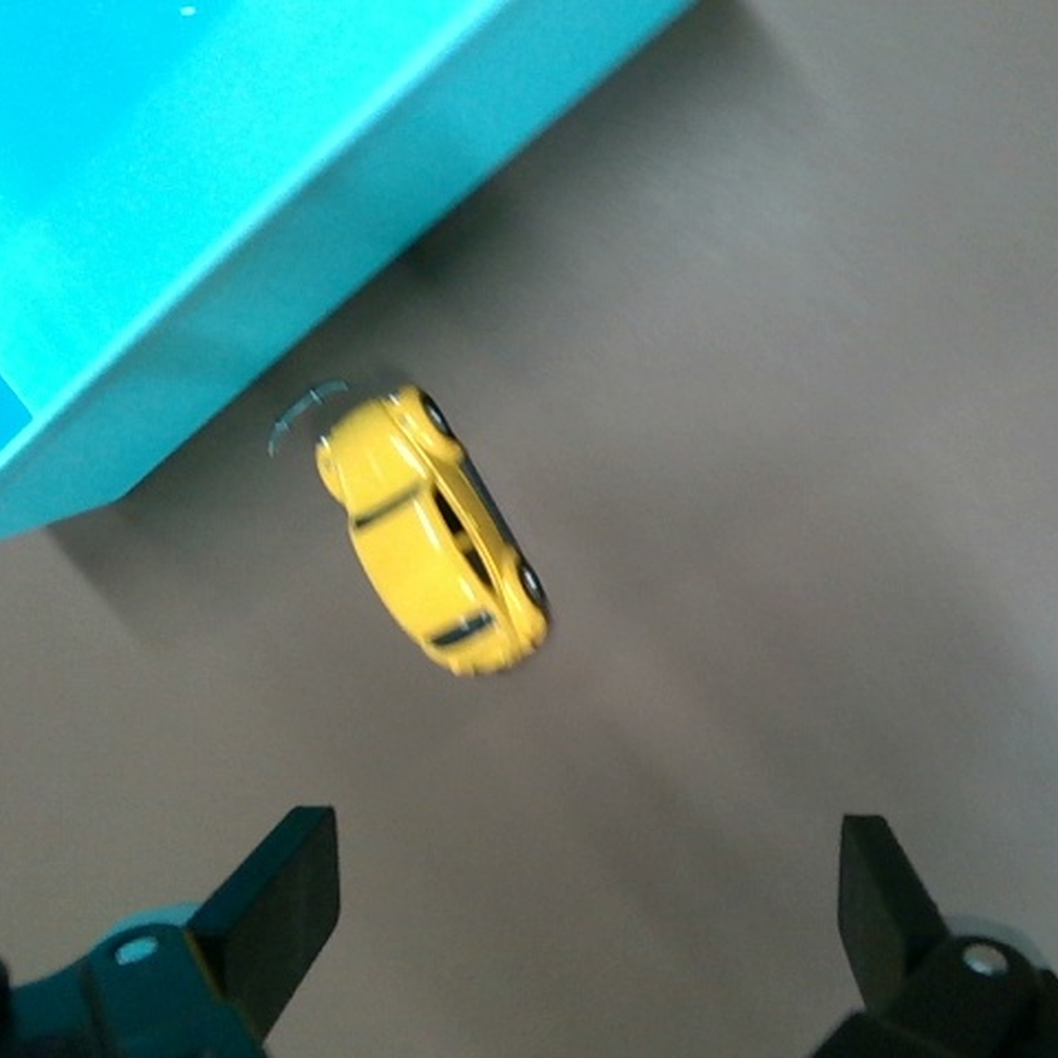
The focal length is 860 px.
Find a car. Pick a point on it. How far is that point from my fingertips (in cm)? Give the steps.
Where the fingertips would meet: at (590, 861), depth ≈ 16.4 cm
Car: at (433, 530), depth ≈ 28.6 cm
Ahead = object depth − fingertip depth = 28.6 − 16.4 = 12.2 cm
Right of the fingertips ≈ -6.0 cm
Down from the fingertips ≈ -6.5 cm
Distance = √(ahead² + right² + down²) = √(12.2² + (-6.0)² + (-6.5)²) = 15.1 cm
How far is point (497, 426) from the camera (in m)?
0.31
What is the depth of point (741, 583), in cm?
31.2
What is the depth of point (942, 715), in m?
0.31
